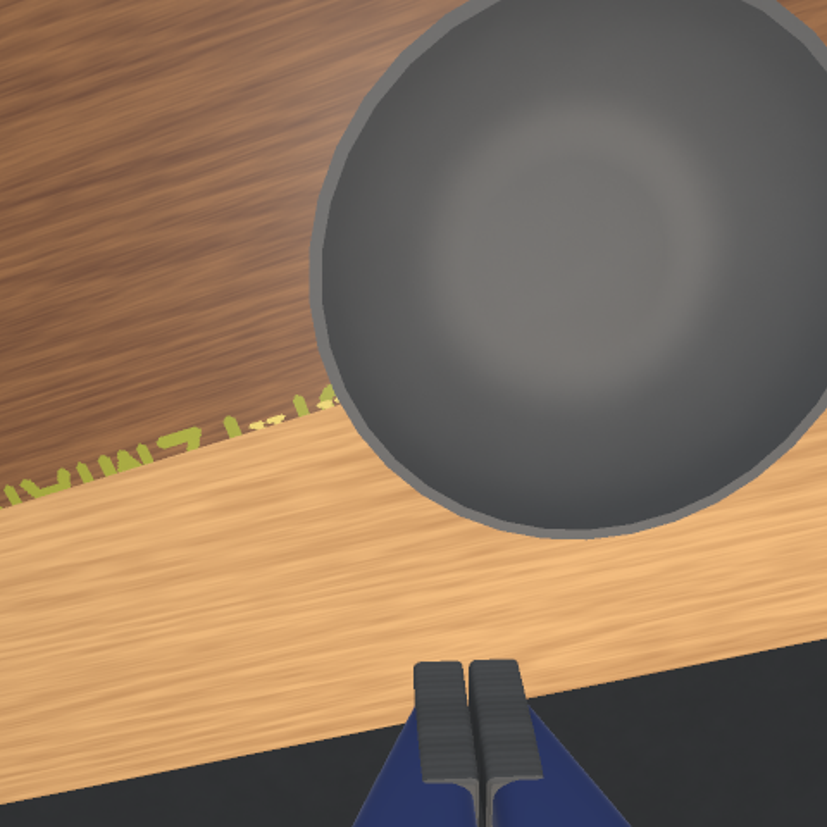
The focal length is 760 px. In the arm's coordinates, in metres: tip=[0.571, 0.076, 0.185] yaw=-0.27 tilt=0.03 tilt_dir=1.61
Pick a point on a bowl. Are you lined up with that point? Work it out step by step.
Bowl: pixel (598, 257)
Where the gripper would land: (432, 438)
Error right in the picture ≈ 0.047 m
Error up in the picture ≈ 0.046 m
Picture right, in the arm's axes = (cos(yaw), sin(yaw)) = (cos(-0.27), sin(-0.27)) = (0.964, -0.267)
Picture up, in the arm's axes = (-sin(yaw), cos(yaw)) = (0.267, 0.964)
Move = error right * picture right + error up * picture up = 0.047 * (0.964, -0.267) + 0.046 * (0.267, 0.964) = (0.058, 0.032) m
New position = tip + move = (0.571, 0.076) + (0.058, 0.032) = (0.629, 0.108) m
Distance to move = sqrt(0.058^2 + 0.032^2) = 0.066 m
Lined up (within 0.02 m)? 0.066 >= 0.02, so no
